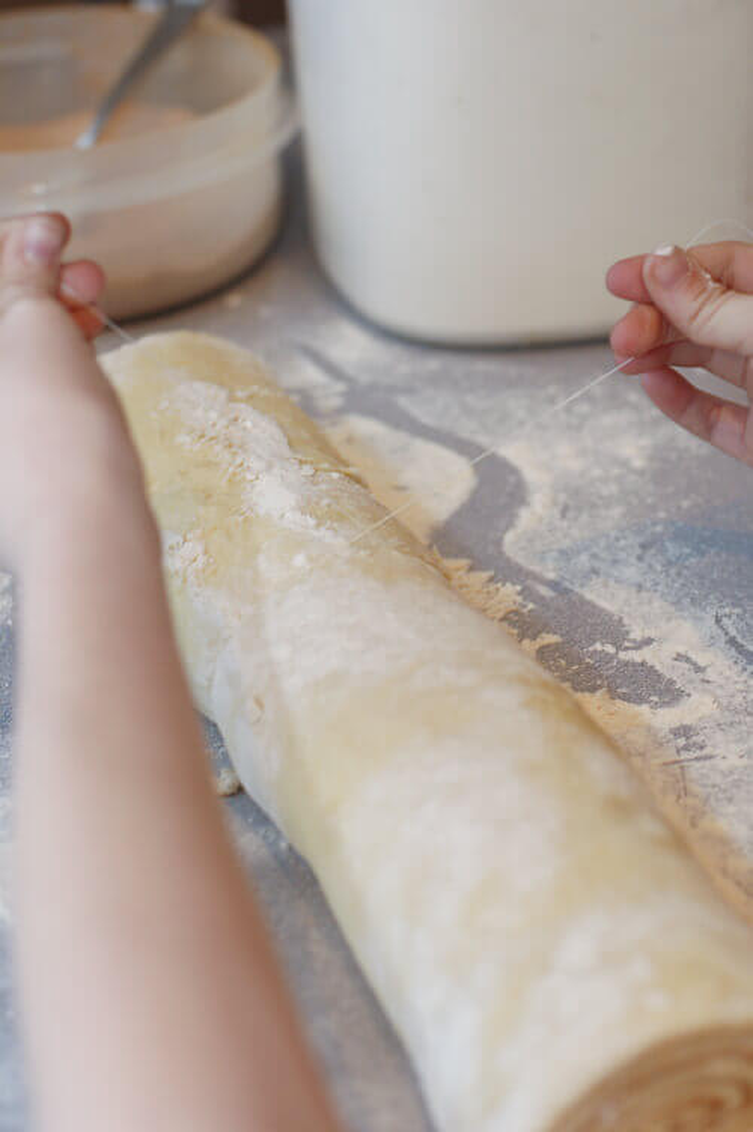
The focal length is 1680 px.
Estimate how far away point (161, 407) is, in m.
0.541
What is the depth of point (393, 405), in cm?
63.5
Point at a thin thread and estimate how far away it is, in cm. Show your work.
Pixel: (500, 443)
Edges: (350, 542), (633, 359)
Size in the image = √((633 - 350)² + (542 - 359)²) = 337 px
Physical size ≈ 12.0 cm
Distance = focal length · physical size / size in the image = 1680 · 12.0 / 337 = 59.8 cm
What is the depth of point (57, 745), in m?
0.370
